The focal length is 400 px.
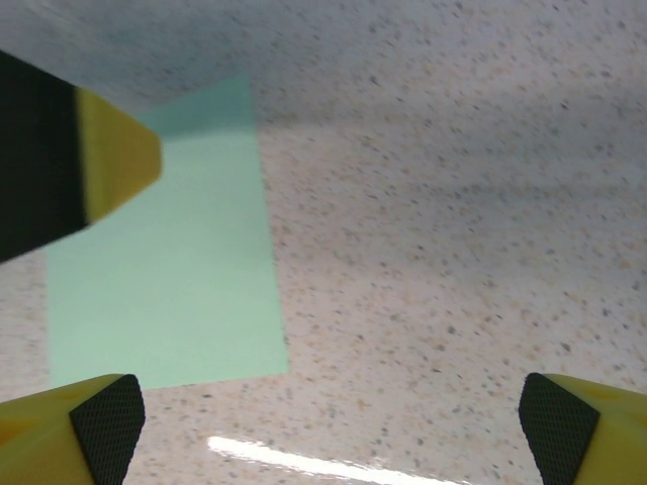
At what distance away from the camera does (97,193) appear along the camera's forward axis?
0.106m

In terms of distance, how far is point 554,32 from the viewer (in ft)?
0.642

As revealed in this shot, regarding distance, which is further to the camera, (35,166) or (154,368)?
(154,368)

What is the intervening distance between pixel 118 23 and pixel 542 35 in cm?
29.3

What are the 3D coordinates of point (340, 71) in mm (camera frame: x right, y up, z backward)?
(9, 104, -233)

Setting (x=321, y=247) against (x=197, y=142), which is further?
(x=197, y=142)

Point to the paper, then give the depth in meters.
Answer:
[173, 274], 0.256 meters

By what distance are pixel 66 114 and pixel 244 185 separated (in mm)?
149

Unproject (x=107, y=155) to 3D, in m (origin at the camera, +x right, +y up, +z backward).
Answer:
(-0.060, 0.025, -0.109)

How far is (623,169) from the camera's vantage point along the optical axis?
180 mm

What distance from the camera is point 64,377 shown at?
27.8 centimetres

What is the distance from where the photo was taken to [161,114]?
0.275 meters

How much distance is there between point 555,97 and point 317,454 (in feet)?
0.722

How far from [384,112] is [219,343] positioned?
0.166 m

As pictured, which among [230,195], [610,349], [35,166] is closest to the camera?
[35,166]

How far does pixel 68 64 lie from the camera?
313 millimetres

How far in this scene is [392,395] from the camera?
203mm

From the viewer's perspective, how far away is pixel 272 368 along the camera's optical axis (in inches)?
8.91
